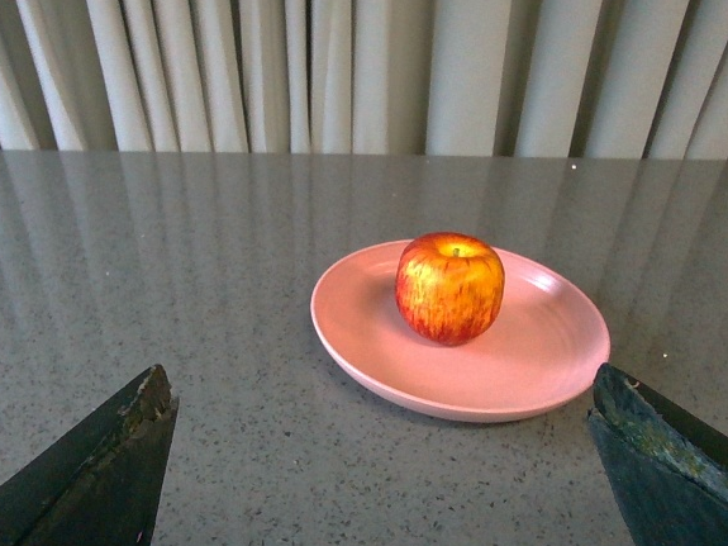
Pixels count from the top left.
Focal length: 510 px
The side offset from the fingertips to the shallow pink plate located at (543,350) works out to 13.5 cm right.
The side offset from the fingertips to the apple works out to 6.6 cm right.
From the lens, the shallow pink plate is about 33.5 cm away.
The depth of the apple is 30.9 cm.
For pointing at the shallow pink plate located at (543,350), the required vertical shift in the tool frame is down.
